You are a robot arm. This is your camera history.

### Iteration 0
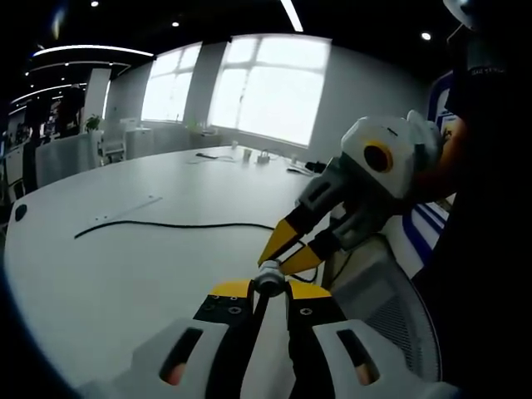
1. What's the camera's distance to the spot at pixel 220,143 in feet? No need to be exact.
9

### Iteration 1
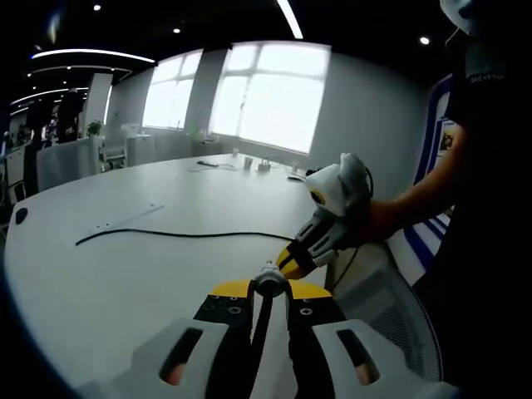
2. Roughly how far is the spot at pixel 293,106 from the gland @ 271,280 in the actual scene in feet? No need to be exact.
9
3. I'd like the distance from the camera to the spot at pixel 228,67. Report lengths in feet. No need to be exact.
8
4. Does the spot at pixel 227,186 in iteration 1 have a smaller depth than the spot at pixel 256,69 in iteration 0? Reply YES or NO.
YES.
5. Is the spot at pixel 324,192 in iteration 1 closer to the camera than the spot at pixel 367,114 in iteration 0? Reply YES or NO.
YES.
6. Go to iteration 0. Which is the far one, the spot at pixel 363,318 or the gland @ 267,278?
spot at pixel 363,318
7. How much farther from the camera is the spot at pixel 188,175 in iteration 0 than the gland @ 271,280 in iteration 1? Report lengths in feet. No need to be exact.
2
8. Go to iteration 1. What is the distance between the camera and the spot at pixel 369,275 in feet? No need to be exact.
1
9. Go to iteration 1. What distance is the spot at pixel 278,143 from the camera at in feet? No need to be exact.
8
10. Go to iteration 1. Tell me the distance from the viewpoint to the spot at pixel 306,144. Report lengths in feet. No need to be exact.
8
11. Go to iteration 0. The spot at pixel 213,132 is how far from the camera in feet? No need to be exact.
9
